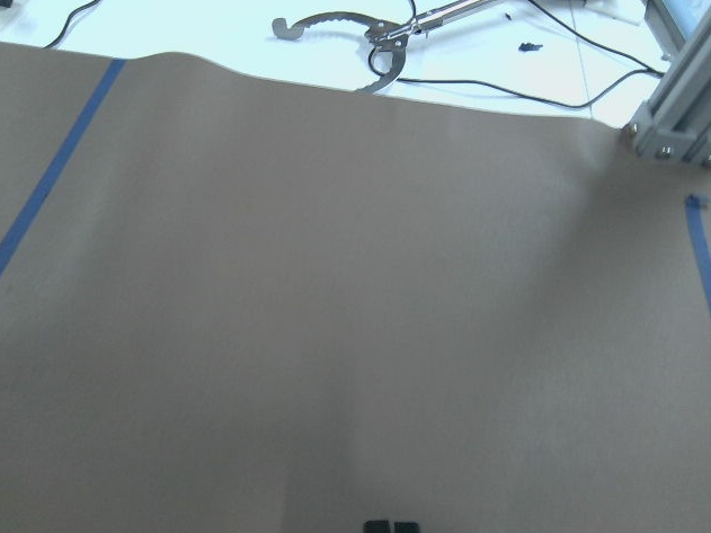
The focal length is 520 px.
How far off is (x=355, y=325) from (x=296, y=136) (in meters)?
0.144

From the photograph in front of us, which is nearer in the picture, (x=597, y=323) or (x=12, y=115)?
(x=597, y=323)

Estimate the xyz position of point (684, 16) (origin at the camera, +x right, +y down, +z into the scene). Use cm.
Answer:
(39.1, -29.7, 62.1)

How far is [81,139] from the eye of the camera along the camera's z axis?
1.098 ft

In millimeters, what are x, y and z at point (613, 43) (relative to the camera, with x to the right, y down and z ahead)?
(310, -268, 630)

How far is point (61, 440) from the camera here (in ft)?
0.769

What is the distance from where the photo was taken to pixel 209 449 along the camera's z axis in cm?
23.8

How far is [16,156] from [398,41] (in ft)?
1.263

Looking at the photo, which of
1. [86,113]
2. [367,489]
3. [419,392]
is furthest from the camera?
[86,113]

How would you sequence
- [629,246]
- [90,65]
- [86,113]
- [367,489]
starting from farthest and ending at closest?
[90,65]
[86,113]
[629,246]
[367,489]

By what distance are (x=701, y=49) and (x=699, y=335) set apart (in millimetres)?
166

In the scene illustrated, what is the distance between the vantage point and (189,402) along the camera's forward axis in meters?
0.248

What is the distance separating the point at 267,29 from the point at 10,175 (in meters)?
0.363

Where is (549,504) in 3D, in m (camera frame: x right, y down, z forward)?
(0.088, 0.108, 0.236)

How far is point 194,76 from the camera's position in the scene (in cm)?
37.4

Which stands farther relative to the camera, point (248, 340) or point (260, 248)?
point (260, 248)

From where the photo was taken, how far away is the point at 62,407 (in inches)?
9.54

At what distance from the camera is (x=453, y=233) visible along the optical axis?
1.037 ft

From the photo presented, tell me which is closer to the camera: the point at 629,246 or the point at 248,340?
the point at 248,340

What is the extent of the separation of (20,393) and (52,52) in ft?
0.856

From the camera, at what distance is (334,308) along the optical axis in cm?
28.2

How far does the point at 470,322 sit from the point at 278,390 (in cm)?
10.8

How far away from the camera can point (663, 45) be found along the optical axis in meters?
0.636
